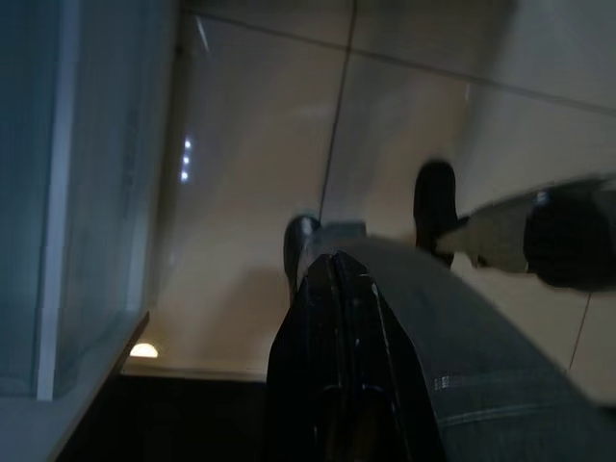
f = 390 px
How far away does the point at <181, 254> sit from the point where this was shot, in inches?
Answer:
Looks like 22.8 in.
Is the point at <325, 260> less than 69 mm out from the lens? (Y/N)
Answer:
N.
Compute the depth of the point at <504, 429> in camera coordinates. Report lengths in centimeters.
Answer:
Looks like 10.4 cm.
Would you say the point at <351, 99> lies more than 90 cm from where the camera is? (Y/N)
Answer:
N.
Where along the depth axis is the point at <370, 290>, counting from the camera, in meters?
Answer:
0.084 m from the camera.
